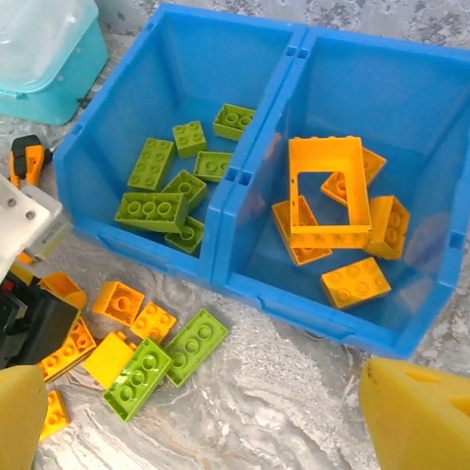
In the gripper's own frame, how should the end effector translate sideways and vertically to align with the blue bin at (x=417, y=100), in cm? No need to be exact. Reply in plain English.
In the gripper's own frame, pointing the fingers straight at the blue bin at (x=417, y=100) calls for a shift of 20cm to the right and 4cm up.
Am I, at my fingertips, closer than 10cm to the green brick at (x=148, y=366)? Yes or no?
No
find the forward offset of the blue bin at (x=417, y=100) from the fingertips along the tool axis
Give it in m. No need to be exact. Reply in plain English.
The along-axis distance from the fingertips to the blue bin at (x=417, y=100) works out to 0.29m.
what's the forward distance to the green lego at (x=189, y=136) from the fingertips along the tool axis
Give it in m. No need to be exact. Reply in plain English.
The green lego at (x=189, y=136) lies ahead of the gripper tips, along the gripper axis, by 0.35m.
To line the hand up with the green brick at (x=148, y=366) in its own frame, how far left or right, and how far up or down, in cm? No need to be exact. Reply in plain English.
The alignment correction needed for the green brick at (x=148, y=366) in the end effector's frame is 4cm to the left and 17cm down.
